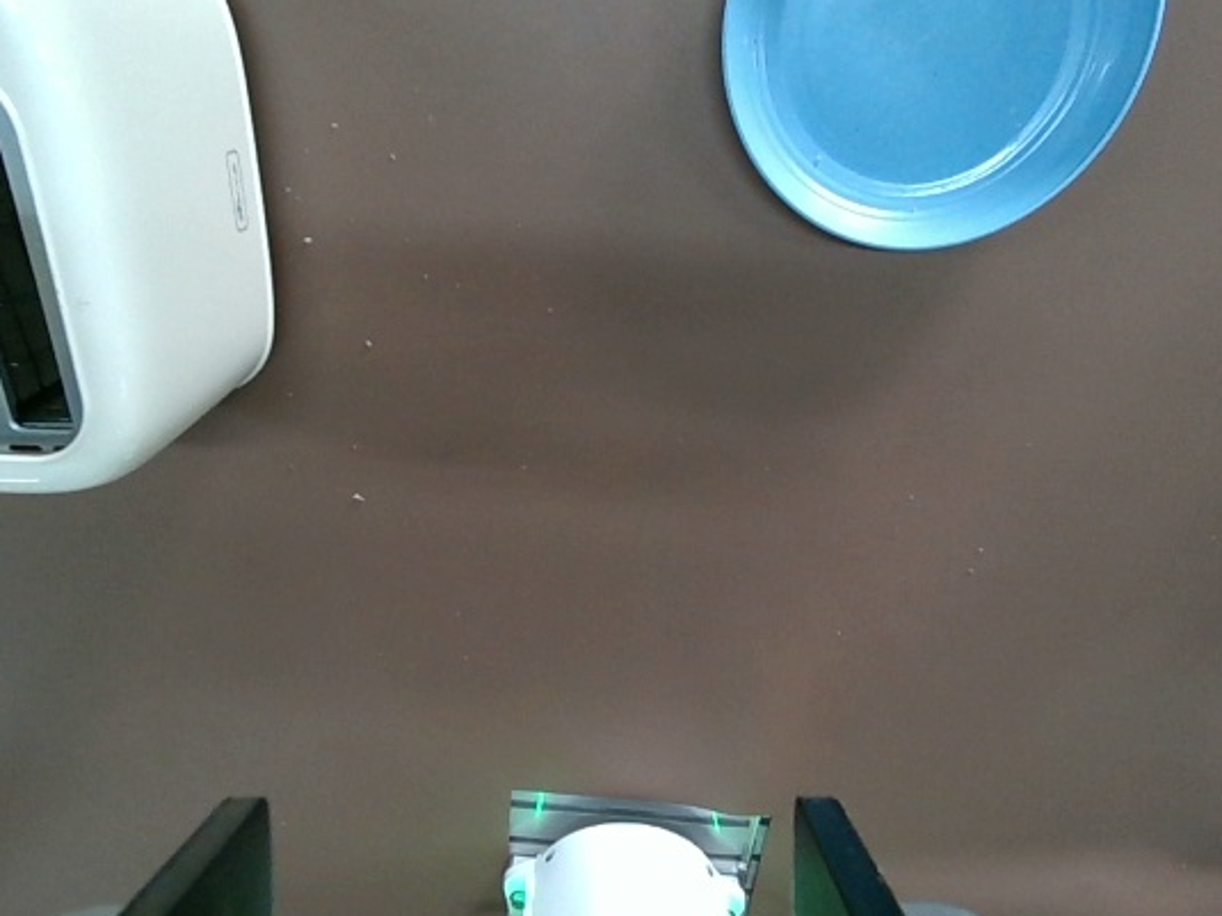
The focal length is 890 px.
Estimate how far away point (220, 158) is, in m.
0.409
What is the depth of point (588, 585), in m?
0.578
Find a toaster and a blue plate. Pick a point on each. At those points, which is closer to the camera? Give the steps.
Toaster: at (49, 71), depth ≈ 30.1 cm
Blue plate: at (933, 71), depth ≈ 42.9 cm
Compare the depths: 30.1 < 42.9
Closer: toaster
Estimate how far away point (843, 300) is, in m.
0.488
